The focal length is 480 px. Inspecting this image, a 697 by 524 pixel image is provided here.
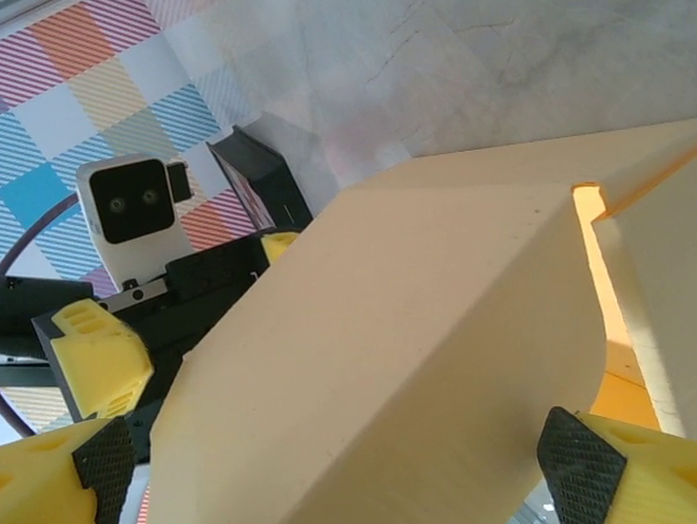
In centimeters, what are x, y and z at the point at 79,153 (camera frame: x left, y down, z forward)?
(41.9, -16.8, 72.2)

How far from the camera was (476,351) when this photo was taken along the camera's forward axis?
0.304 ft

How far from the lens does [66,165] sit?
28.26 inches

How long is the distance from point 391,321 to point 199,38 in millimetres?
486

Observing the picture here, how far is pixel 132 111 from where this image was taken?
2.426 ft

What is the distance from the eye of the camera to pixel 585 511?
8.0 centimetres

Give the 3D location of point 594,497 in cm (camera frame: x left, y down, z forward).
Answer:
(-3.9, 3.8, 7.7)

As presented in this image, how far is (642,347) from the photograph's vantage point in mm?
114

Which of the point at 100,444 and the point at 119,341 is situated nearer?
the point at 100,444

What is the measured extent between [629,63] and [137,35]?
0.793 meters

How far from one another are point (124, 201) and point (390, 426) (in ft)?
0.704

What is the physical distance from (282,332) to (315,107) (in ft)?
0.704

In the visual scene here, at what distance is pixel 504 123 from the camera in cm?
16.4

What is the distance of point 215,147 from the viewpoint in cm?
58.4

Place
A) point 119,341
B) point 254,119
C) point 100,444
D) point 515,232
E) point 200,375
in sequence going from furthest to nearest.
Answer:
1. point 254,119
2. point 119,341
3. point 200,375
4. point 515,232
5. point 100,444

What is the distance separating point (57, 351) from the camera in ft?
0.603

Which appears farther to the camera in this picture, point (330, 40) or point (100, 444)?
point (330, 40)

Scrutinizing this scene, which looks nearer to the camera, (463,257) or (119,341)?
(463,257)

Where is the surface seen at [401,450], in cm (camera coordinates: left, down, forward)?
(-1.0, 3.4, 8.7)

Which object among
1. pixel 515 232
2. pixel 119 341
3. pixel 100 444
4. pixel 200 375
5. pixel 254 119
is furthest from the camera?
pixel 254 119

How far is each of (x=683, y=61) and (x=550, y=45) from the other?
0.035 meters

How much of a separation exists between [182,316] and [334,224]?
0.434ft

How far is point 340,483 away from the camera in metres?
0.082
